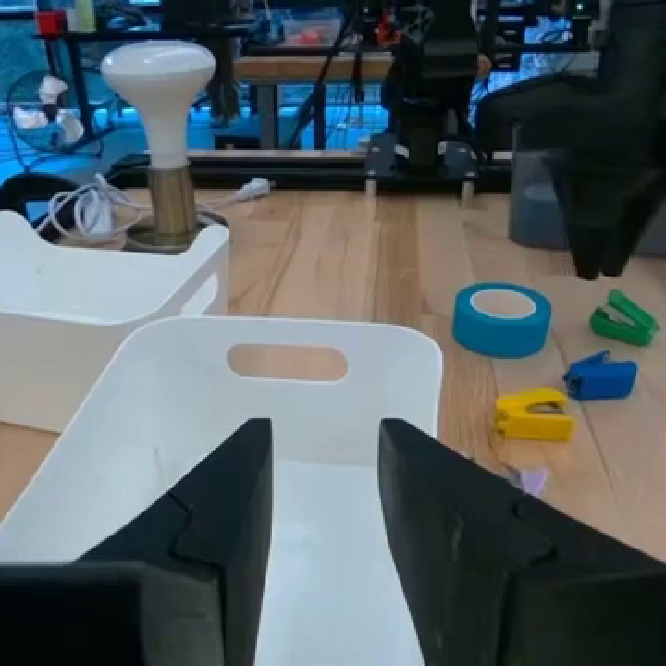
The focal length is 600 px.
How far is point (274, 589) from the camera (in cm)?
24.4
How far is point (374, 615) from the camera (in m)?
0.233
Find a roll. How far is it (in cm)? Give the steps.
Position in the image: (502, 311)
Edge pixels: (454, 320), (550, 320)
Size in pixels = 550 - 454 = 96 px
Physical size ≈ 5.9 cm
Depth = focal length × physical size / size in pixels = 600 × 5.9 / 96 = 36.9 cm
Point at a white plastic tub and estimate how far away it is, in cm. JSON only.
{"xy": [0, 311], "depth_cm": 29.3}
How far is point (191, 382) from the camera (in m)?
0.291
